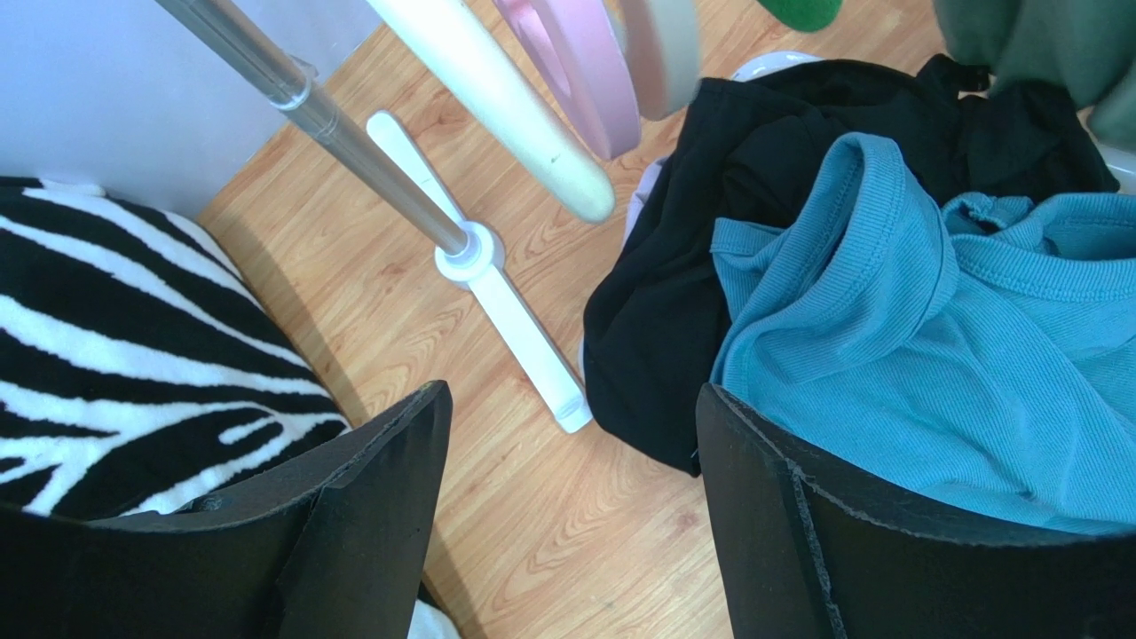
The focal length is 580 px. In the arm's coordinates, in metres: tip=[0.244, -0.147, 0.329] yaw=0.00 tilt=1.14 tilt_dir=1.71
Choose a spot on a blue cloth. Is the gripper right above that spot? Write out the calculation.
Blue cloth: pixel (928, 347)
Where the gripper would land: (675, 437)
Gap right in the picture ~ 0.123 m
Gap up in the picture ~ 0.037 m
Picture right, in the arm's axes = (cos(yaw), sin(yaw)) = (cos(0.00), sin(0.00)) = (1.000, 0.000)
Picture up, in the arm's axes = (-sin(yaw), cos(yaw)) = (0.000, 1.000)
Move = gap right * picture right + gap up * picture up = 0.123 * (1.000, 0.000) + 0.037 * (0.000, 1.000) = (0.123, 0.037) m
Goal = tip + move = (0.244, -0.147) + (0.123, 0.037) = (0.367, -0.110) m
Distance to move = sqrt(0.123**2 + 0.037**2) = 0.128 m
Lined up (within 0.02 m)? 0.128 >= 0.02, so no
